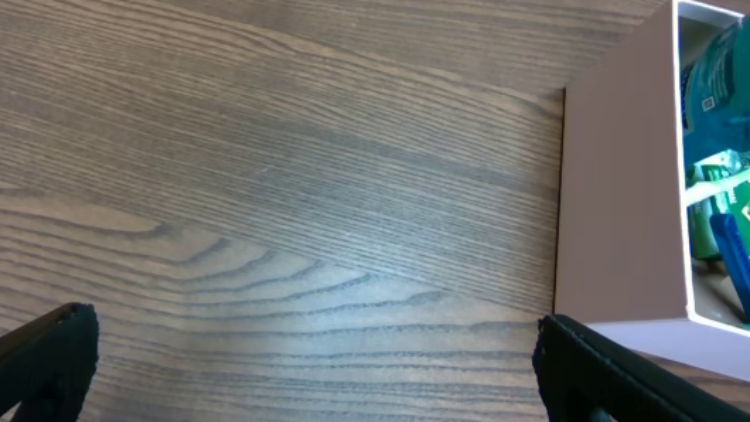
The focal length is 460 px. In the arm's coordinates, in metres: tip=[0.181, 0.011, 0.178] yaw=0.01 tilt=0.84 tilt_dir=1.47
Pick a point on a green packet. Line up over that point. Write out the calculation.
Green packet: at (742, 201)
Spot straight below the gripper: (273, 341)
Gap right in the image ~ 0.307 m
Gap up in the image ~ 0.088 m
Image right, in the arm's axes = (cos(yaw), sin(yaw)) = (cos(0.01), sin(0.01)) = (1.000, 0.010)
Image up, in the arm's axes = (-sin(yaw), cos(yaw)) = (-0.010, 1.000)
Move = gap right * image right + gap up * image up = 0.307 * (1.000, 0.010) + 0.088 * (-0.010, 1.000) = (0.306, 0.091) m
Goal = tip + move = (0.181, 0.011) + (0.306, 0.091) = (0.487, 0.102) m
Distance to move = sqrt(0.306**2 + 0.091**2) = 0.319 m
Lined up before the move (within 0.02 m)? 0.319 >= 0.02, so no
